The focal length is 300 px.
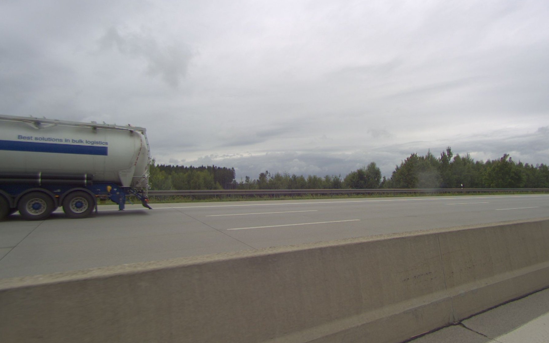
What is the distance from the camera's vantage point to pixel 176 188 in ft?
47.0

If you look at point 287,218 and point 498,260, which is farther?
point 287,218

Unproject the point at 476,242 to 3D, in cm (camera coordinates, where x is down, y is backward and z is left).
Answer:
(85, -376, -252)

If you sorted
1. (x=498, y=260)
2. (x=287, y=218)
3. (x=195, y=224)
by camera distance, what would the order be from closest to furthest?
(x=498, y=260) → (x=195, y=224) → (x=287, y=218)

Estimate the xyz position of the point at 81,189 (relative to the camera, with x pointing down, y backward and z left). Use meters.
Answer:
(0.68, -12.33, 7.78)

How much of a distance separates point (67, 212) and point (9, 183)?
87.8 inches

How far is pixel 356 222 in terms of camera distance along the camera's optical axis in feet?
37.9

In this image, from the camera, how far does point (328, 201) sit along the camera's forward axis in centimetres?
2044

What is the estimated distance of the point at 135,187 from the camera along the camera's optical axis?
13.5 metres

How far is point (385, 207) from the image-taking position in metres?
17.1

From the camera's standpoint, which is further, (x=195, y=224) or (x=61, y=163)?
(x=61, y=163)

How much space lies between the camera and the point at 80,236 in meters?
8.41

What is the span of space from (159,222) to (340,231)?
6350mm

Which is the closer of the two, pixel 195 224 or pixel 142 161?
pixel 195 224

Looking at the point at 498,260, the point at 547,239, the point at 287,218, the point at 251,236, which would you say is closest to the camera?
the point at 498,260

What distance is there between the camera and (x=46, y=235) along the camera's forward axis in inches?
332

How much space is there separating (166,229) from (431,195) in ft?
84.6

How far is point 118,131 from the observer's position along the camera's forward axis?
13.0 meters

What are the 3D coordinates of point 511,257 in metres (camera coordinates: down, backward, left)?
(1.13, -4.08, -3.23)

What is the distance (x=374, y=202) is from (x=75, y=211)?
16.6 meters

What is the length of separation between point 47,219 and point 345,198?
1828 cm

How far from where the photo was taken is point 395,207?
17.3 metres

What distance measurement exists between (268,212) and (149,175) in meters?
5.57
